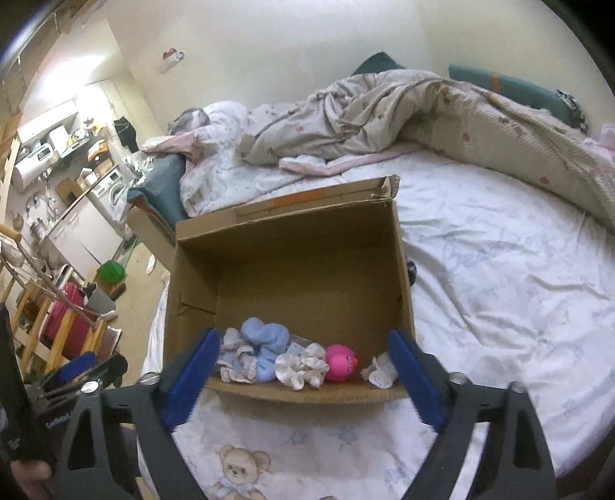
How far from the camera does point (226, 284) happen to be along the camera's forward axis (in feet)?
1.217

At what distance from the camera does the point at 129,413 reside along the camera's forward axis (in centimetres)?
5.0

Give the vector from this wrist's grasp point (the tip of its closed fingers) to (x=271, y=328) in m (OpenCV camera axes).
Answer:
(-0.044, 0.040, 0.156)

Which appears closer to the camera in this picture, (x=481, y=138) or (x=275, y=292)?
(x=275, y=292)

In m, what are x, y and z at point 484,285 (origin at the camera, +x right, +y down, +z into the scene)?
(0.252, 0.027, 0.263)

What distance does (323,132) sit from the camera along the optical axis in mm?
666

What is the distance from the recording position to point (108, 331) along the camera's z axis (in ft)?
3.859

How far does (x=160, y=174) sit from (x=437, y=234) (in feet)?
2.352

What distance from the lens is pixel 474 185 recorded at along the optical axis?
40.6 centimetres

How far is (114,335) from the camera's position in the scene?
3.798 feet

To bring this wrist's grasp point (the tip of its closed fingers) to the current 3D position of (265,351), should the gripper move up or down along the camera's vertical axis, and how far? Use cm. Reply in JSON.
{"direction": "down", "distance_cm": 7.0}

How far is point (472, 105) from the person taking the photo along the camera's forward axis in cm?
34.3

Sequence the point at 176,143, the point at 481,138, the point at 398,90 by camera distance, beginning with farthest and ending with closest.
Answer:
the point at 176,143 → the point at 398,90 → the point at 481,138

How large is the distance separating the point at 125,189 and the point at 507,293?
1.266 meters

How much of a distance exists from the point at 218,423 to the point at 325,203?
0.395m

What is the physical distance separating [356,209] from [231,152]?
0.911 meters

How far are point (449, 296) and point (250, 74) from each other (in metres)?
1.720

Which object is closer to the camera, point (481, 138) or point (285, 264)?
point (285, 264)

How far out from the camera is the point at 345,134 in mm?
645

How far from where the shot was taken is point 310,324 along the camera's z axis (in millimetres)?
305

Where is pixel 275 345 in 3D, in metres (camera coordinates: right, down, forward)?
(-0.037, 0.097, 0.281)

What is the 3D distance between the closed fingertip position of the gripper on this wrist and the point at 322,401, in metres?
0.094

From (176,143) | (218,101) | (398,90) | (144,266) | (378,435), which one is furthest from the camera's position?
(144,266)

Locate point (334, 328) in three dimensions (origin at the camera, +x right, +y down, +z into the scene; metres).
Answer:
(0.037, 0.079, 0.293)

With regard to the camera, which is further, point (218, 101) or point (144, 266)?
point (144, 266)

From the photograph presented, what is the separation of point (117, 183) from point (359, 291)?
3.247m

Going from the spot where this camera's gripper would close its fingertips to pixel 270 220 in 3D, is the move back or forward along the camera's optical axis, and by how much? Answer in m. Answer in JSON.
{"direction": "forward", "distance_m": 0.126}
